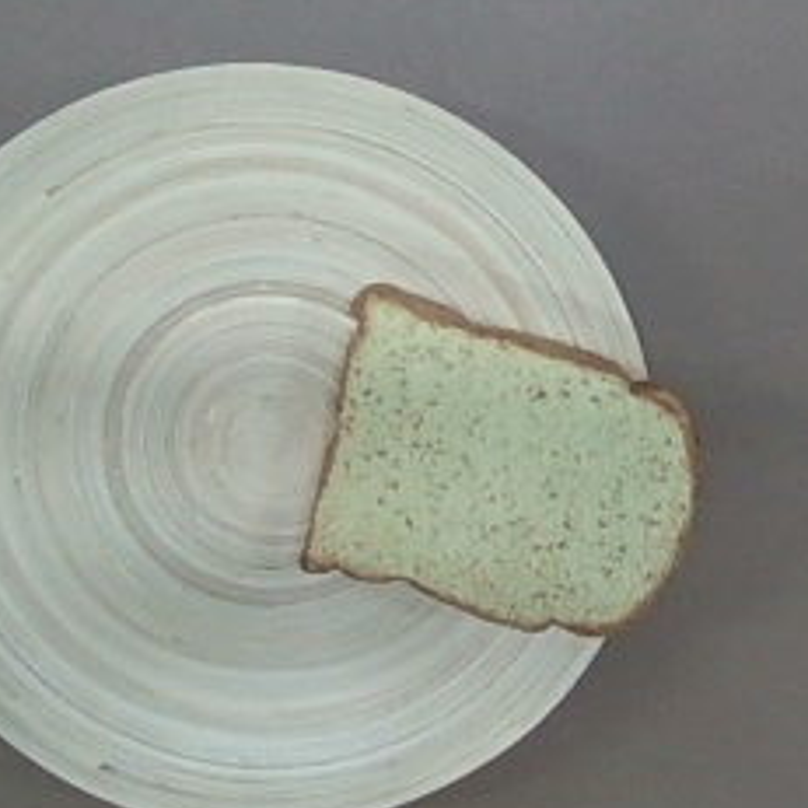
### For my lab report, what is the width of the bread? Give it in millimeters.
140 millimetres

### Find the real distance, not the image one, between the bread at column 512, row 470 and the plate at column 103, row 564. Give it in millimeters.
170 millimetres

